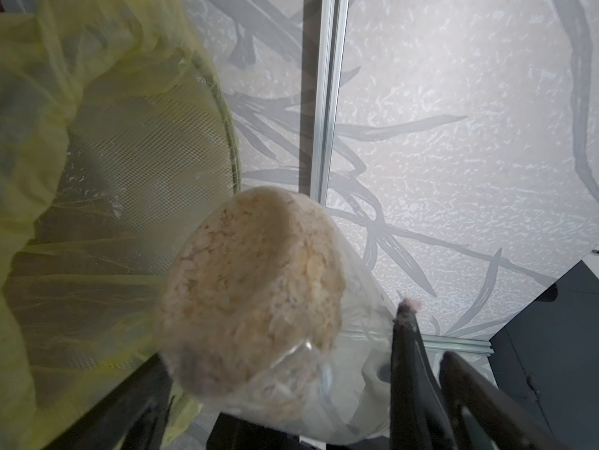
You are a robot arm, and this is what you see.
the yellow bag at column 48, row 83 offset left or right of the gripper:
left by 8.3 cm
fingertip plane to the yellow bag:
3.0 cm
wrist image vertical delta from the gripper's centerline to the yellow bag:
up by 8.5 cm
